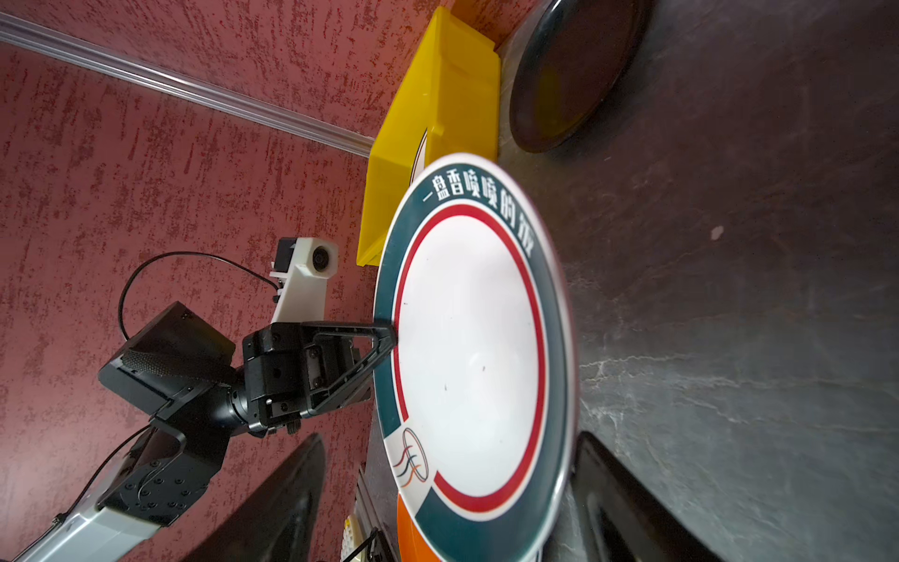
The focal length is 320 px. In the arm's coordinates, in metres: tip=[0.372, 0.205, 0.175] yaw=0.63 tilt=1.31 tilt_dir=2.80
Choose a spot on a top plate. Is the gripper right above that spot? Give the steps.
Top plate: at (475, 383)
Where the gripper would land: (535, 450)
Error right in the picture ≈ -0.038 m
Error up in the picture ≈ 0.025 m
Picture right, in the arm's axes = (cos(yaw), sin(yaw)) = (cos(0.63), sin(0.63)) = (0.808, 0.589)
Picture up, in the arm's axes = (-sin(yaw), cos(yaw)) = (-0.589, 0.808)
Move = error right × picture right + error up × picture up = -0.038 × (0.808, 0.589) + 0.025 × (-0.589, 0.808) = (-0.045, -0.002) m
Goal = tip + move = (0.372, 0.205) + (-0.045, -0.002) = (0.327, 0.203) m
Distance to move = √((-0.045)² + (-0.002)²) = 0.045 m
Lined up (within 0.02 m)? 0.045 ≥ 0.02, so no
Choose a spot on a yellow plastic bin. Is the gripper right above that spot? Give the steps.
Yellow plastic bin: at (445, 104)
Where the gripper would land: (535, 450)
Error right in the picture ≈ -0.114 m
Error up in the picture ≈ 0.317 m
Picture right, in the arm's axes = (cos(yaw), sin(yaw)) = (cos(0.63), sin(0.63)) = (0.808, 0.589)
Picture up, in the arm's axes = (-sin(yaw), cos(yaw)) = (-0.589, 0.808)
Move = error right × picture right + error up × picture up = -0.114 × (0.808, 0.589) + 0.317 × (-0.589, 0.808) = (-0.279, 0.189) m
Goal = tip + move = (0.372, 0.205) + (-0.279, 0.189) = (0.093, 0.394) m
Distance to move = √((-0.279)² + 0.189²) = 0.337 m
Lined up (within 0.02 m)? 0.337 ≥ 0.02, so no
